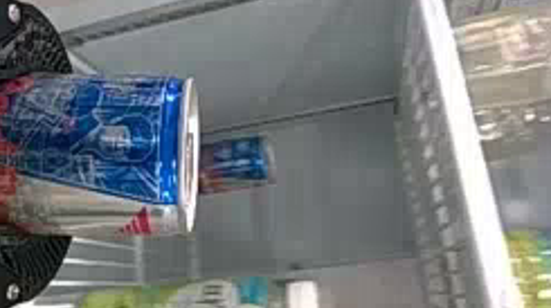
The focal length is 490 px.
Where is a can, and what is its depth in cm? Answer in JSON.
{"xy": [59, 156], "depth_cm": 13.9}
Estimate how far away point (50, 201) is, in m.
0.140
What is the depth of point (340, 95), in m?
0.579
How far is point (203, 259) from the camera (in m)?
0.651
